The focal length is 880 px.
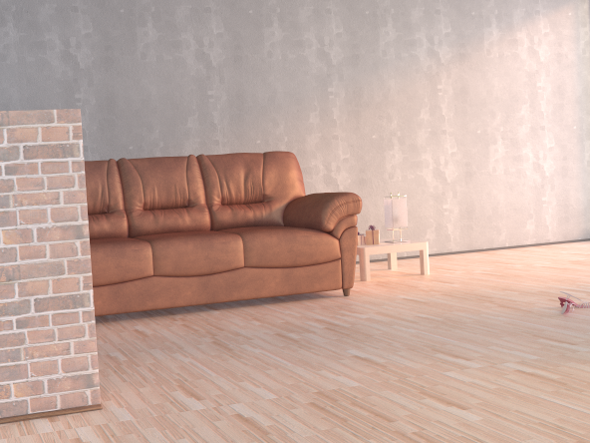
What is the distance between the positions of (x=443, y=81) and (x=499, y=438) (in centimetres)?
564

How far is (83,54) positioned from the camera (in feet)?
21.7

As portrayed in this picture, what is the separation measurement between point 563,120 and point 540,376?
553 cm

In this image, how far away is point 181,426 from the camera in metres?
2.82

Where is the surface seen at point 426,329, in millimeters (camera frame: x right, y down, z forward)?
(631, 522, 4310)

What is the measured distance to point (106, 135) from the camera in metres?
6.70

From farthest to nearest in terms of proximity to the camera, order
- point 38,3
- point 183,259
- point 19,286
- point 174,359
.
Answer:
1. point 38,3
2. point 183,259
3. point 174,359
4. point 19,286

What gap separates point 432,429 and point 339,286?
290cm

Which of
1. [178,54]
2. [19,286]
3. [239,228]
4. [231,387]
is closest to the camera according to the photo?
[19,286]

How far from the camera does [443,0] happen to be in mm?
7808

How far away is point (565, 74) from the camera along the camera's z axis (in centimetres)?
833

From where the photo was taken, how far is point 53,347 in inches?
119

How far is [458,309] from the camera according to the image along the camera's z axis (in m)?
4.85

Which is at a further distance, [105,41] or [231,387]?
[105,41]

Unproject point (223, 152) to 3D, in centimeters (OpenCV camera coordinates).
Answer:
(-57, -56, 706)

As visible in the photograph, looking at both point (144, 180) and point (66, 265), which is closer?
point (66, 265)

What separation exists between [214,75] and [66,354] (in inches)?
169

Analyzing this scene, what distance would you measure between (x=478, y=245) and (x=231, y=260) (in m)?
3.42

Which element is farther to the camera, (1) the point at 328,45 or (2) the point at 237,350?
(1) the point at 328,45

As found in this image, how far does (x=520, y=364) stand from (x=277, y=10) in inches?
177

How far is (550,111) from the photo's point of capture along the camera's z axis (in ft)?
27.2

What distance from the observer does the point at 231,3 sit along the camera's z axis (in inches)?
278

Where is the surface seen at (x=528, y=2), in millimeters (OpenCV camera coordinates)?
(2121, -1991, 8153)
